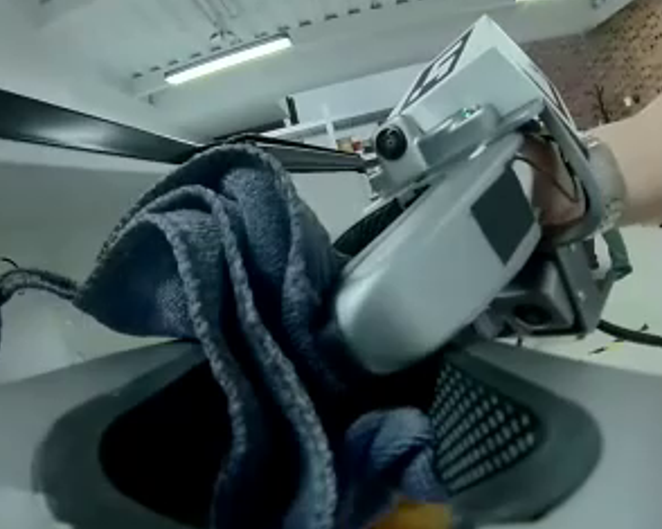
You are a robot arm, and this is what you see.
[request] Need the closer of the surface at (x=271, y=48) and the surface at (x=541, y=28) to the camera. Use a full sentence.
[reply] Looking at the surface at (x=271, y=48) and the surface at (x=541, y=28), the camera sits closer to the surface at (x=271, y=48).
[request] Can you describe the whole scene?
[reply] In a pale room with a bright strip light overhead, a bluish-grey cloth with thick edges is bunched up in the middle of the view. On the right, a person's hand holds a grey device with a small camera and a black-and-white marker. Part of a dark-rimmed frame with a mesh panel runs along the bottom.
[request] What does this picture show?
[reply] A wrist-level view shows a bluish-grey cloth hanging over a dark opening, next to a hand-held grey device with a camera on it.
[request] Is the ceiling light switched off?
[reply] No, it's lit.
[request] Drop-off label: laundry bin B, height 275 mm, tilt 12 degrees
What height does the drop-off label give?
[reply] The label gives a height of 275 mm.
[request] Pick the nearer of the cloth at (x=257, y=345) and the surface at (x=573, y=293). Use a full sentence.
[reply] In the comparison between the cloth at (x=257, y=345) and the surface at (x=573, y=293), the closer to the camera is the cloth at (x=257, y=345).
